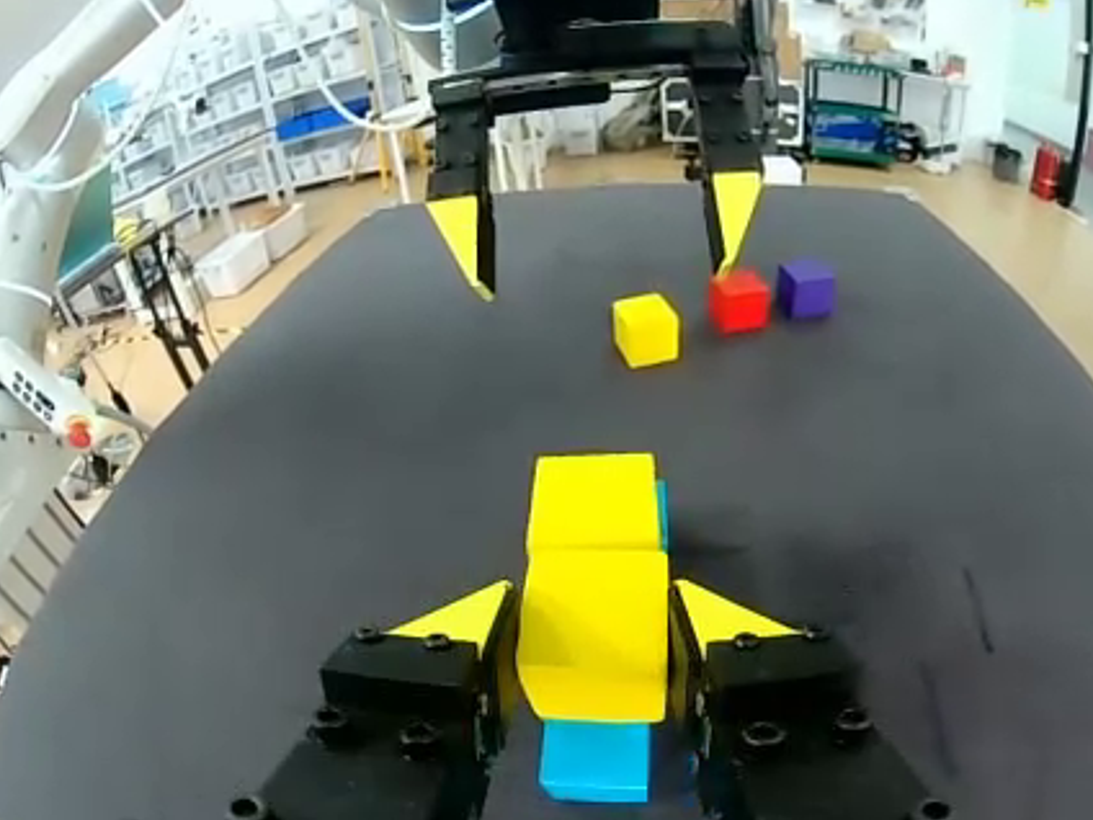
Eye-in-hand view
Query: If the screen darkens row by row starting at the top, which of the red cube at (741,300) or the end blue cube at (591,759) goes dark first? Return JSON.
Result: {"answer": "the red cube"}
Query: If a point cloud filter discards everything beyond a cutoff distance, which of the yellow cube at (643,321) or the end blue cube at (591,759) could survive while the other is cut? Return JSON.
Result: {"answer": "the end blue cube"}
Query: If the only one of the end blue cube at (591,759) and the purple cube at (805,279) left unmoved is the one nearest the lens, is the end blue cube at (591,759) left unmoved? Return JSON.
Result: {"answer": "yes"}
Query: If the end blue cube at (591,759) were pushed straight away from the purple cube at (805,279), which way would it move from the camera's view, right or left? Return JSON.
Result: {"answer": "left"}
Query: If each half of the frame held a separate inventory, which half's inventory, right or left, would be missing the purple cube at (805,279)? Return JSON.
Result: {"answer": "left"}
